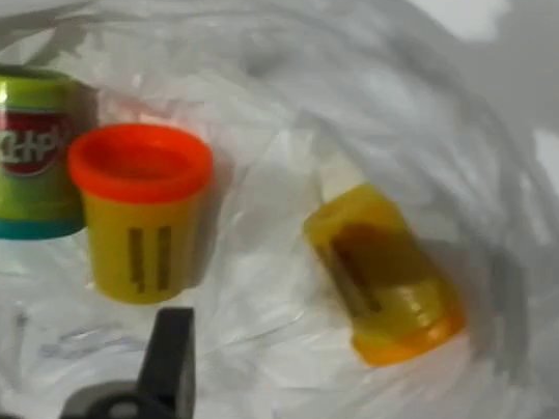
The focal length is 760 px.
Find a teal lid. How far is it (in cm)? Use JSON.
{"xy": [12, 226], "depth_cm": 26.5}
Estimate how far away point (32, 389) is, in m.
0.340
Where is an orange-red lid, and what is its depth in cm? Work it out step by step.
Pixel: (141, 179)
Opposite edges: (68, 163), (212, 163)
Span in pixels = 212 - 68 = 144 px
True span ≈ 4.9 cm
Distance = focal length × true span / span in pixels = 760 × 4.9 / 144 = 25.9 cm
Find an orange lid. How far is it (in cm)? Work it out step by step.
Pixel: (412, 341)
Opposite edges: (358, 352), (466, 323)
Span in pixels = √((466 - 358)² + (352 - 323)²) = 112 px
True span ≈ 4.0 cm
Distance = focal length × true span / span in pixels = 760 × 4.0 / 112 = 27.1 cm
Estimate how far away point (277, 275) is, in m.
0.311
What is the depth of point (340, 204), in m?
0.268
